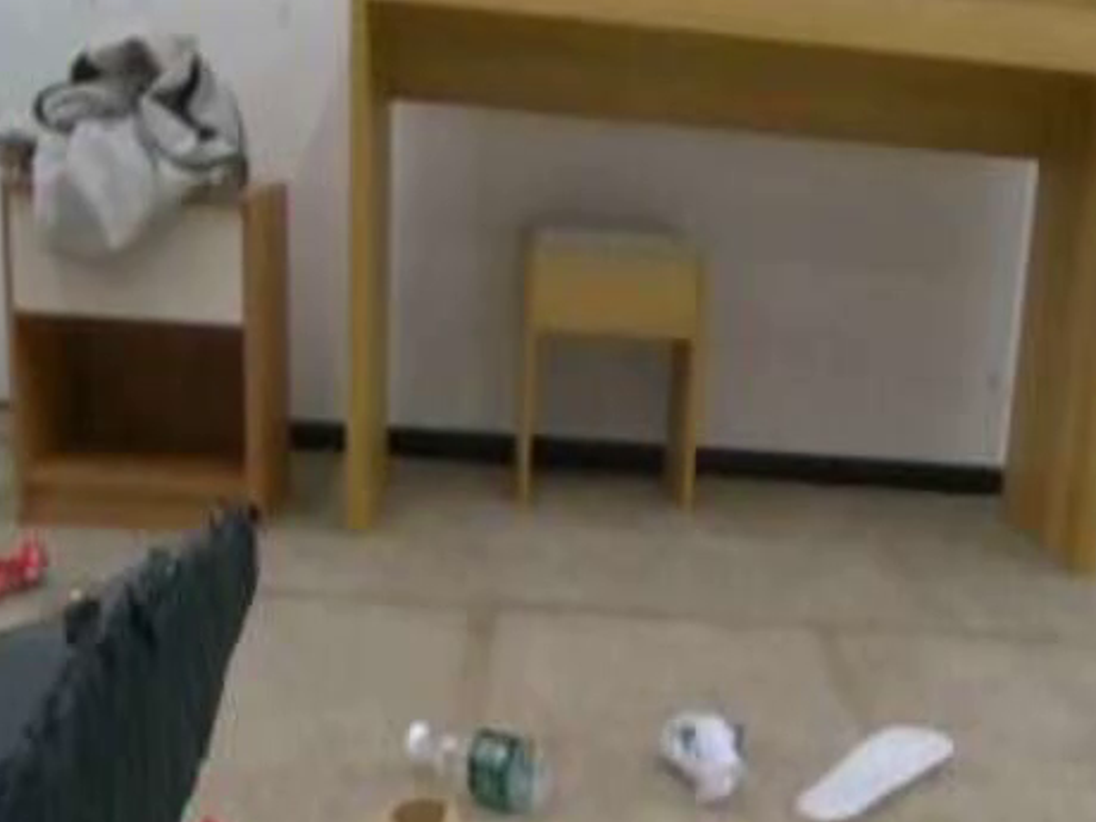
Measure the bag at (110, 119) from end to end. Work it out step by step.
True span ≈ 27.8 cm
Endpoints: (76, 60), (166, 217)
Apparent span = √((166 - 76)² + (217 - 60)²) = 181 px
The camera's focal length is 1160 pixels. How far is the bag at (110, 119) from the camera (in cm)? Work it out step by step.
Distance = focal length × true span / apparent span = 1160 × 27.8 / 181 = 178.2 cm
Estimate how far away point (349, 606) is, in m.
1.753
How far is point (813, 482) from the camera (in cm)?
255.1
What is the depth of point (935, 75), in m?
2.275
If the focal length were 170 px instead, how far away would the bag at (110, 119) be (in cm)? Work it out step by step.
Distance = focal length × true span / apparent span = 170 × 27.8 / 181 = 26.1 cm
